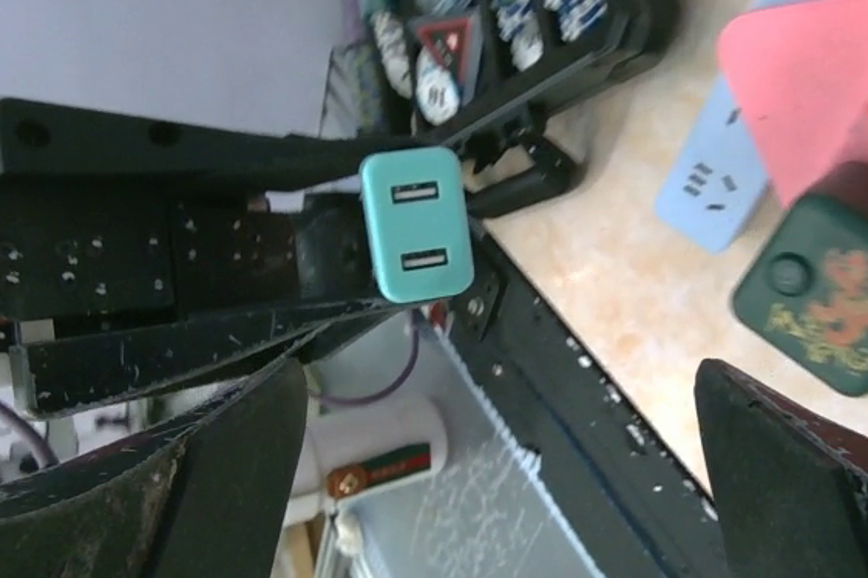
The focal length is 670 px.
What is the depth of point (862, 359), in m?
0.216
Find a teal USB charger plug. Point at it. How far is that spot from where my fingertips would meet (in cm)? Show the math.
Where the fingertips would meet: pixel (502, 368), depth ≈ 14.9 cm
Teal USB charger plug: pixel (413, 193), depth ≈ 17.6 cm
Ahead = object depth − fingertip depth = 17.6 − 14.9 = 2.7 cm
Right of the fingertips ≈ -2.4 cm
Down from the fingertips ≈ -4.2 cm
Straight-line distance = √(ahead² + right² + down²) = √(2.7² + (-2.4)² + (-4.2)²) = 5.5 cm
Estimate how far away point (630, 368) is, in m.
0.426
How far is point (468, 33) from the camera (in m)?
0.435
